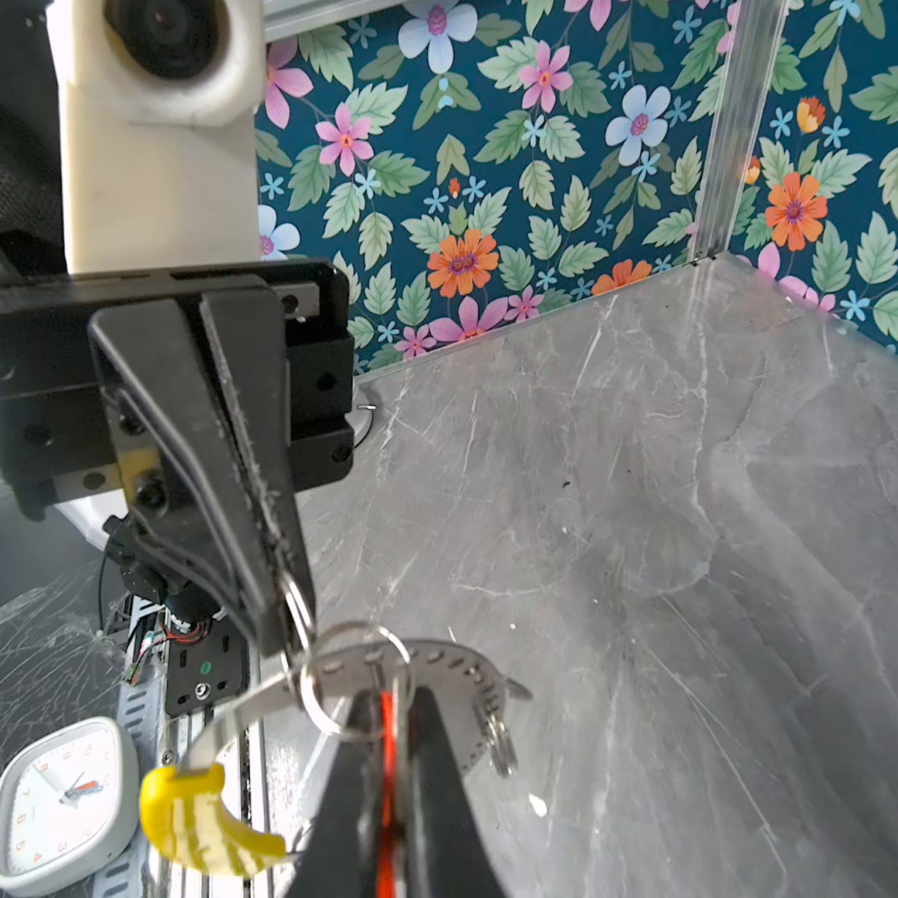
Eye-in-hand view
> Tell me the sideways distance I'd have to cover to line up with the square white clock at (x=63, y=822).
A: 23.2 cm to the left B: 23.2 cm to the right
A: 23.2 cm to the left
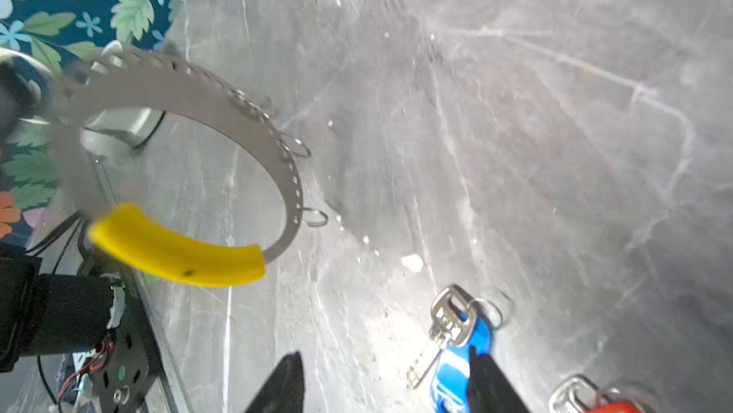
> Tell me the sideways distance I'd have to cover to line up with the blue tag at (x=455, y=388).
1.6 cm to the right
